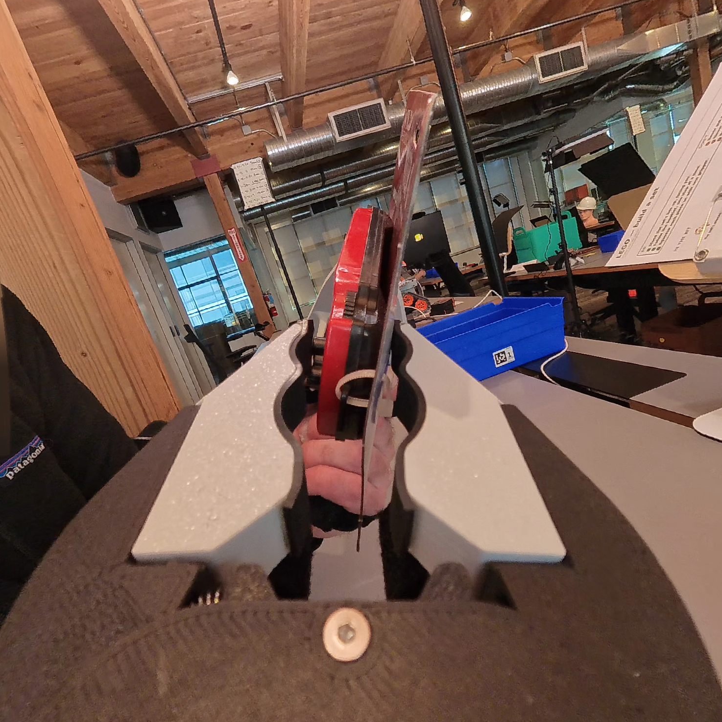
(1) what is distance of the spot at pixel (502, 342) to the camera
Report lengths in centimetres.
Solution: Roughly 74.6 cm from the viewpoint.
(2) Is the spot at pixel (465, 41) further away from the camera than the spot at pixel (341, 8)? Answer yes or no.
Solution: Yes
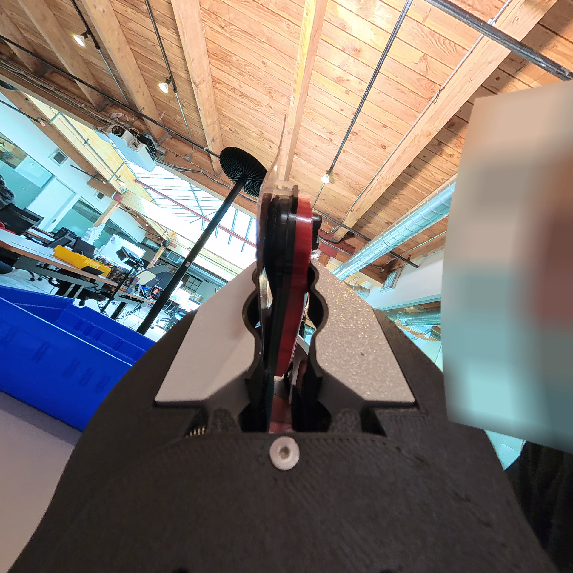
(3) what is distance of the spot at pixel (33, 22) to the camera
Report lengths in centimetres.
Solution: Roughly 309.9 cm from the viewpoint.
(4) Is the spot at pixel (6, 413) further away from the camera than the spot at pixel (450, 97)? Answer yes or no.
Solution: No
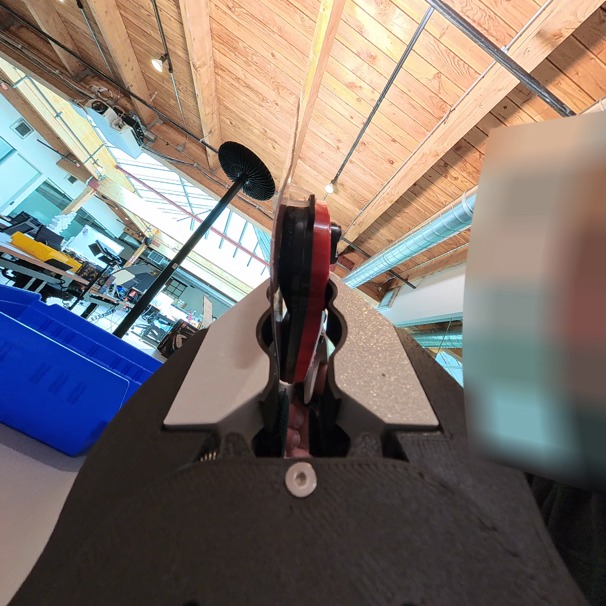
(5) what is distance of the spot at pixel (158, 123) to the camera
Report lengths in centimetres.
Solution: Roughly 402.7 cm from the viewpoint.
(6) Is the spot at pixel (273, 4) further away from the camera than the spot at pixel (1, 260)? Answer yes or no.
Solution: Yes
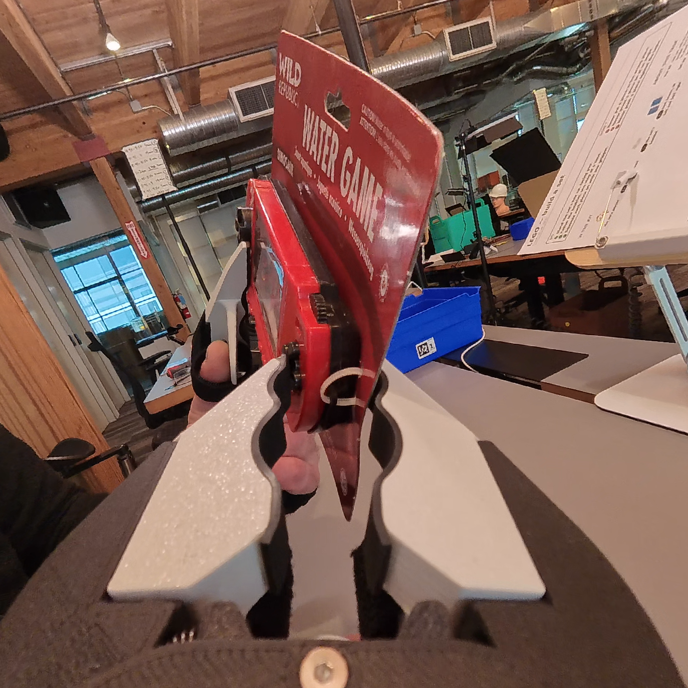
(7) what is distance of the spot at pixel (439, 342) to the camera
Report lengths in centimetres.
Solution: Roughly 80.1 cm from the viewpoint.
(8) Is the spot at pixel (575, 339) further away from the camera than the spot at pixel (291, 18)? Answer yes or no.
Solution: No
